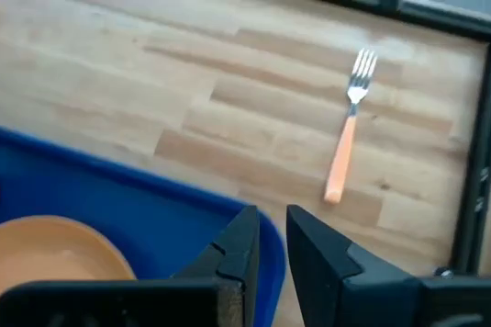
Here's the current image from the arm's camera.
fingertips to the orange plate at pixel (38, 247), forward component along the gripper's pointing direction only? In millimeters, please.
203 mm
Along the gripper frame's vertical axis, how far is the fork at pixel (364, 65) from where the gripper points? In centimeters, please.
up 4.3 cm
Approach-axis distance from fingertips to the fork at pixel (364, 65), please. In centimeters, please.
32.5 cm
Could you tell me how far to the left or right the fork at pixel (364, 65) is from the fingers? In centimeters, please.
right 14.8 cm
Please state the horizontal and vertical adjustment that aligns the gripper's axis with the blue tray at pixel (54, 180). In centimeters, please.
left 25.7 cm, down 9.4 cm
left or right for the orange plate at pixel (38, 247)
left
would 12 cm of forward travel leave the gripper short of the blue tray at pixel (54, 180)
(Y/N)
Y
